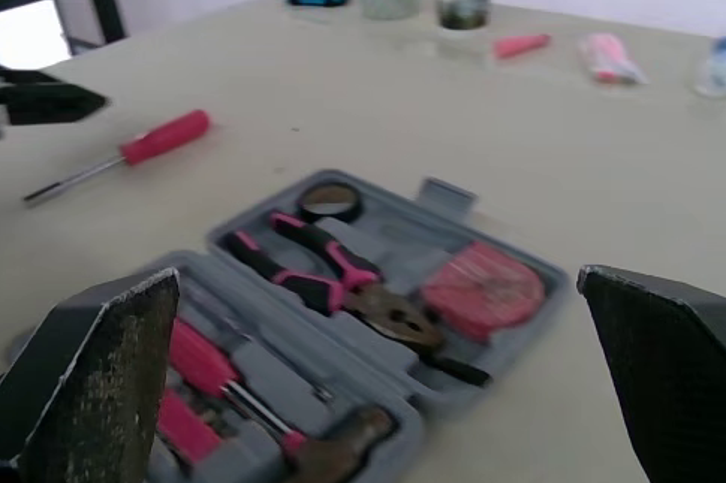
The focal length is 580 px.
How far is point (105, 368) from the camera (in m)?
0.070
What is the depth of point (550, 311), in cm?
31.4
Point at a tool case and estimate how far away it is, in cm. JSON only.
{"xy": [312, 364], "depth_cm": 29.3}
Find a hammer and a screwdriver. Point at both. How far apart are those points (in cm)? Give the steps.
Hammer: pixel (325, 464), depth ≈ 24.7 cm
Screwdriver: pixel (189, 127), depth ≈ 53.1 cm
Gap in the image plane ≈ 23.9 cm
Depth gap = 53.1 − 24.7 = 28.4 cm
Straight-line distance = √(gap in the image plane² + depth gap²) = √(23.9² + 28.4²) = 37.1 cm
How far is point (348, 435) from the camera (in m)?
0.259
